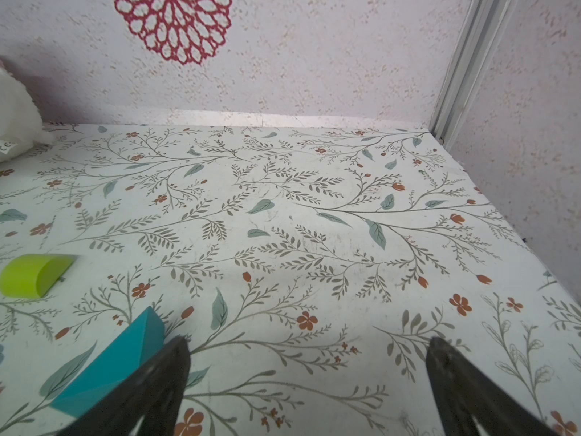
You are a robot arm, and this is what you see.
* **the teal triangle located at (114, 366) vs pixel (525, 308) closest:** the teal triangle located at (114, 366)
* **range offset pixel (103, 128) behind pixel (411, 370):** 26 cm
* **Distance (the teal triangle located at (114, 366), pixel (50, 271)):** 12 cm
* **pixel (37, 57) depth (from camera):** 42 cm
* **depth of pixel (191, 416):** 15 cm
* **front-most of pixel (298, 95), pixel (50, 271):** pixel (50, 271)
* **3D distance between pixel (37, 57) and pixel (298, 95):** 43 cm
